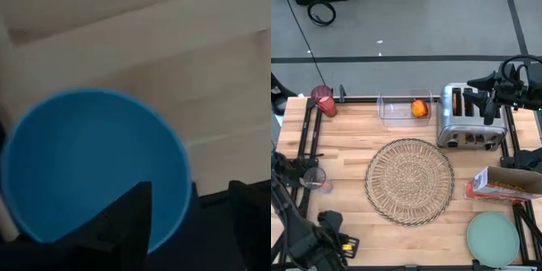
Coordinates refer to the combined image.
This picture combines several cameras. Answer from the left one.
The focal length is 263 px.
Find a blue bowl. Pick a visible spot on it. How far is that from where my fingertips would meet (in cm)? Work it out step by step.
Where the fingertips would meet: pixel (194, 193), depth ≈ 11.0 cm
Blue bowl: pixel (94, 162), depth ≈ 25.1 cm
Ahead = object depth - fingertip depth = 25.1 - 11.0 = 14.1 cm
Right of the fingertips ≈ -8.3 cm
Down from the fingertips ≈ -0.5 cm
Straight-line distance = √(ahead² + right² + down²) = √(14.1² + (-8.3)² + (-0.5)²) = 16.4 cm
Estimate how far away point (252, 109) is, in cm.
26.5
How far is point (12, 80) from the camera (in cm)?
25.4
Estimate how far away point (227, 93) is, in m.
0.260
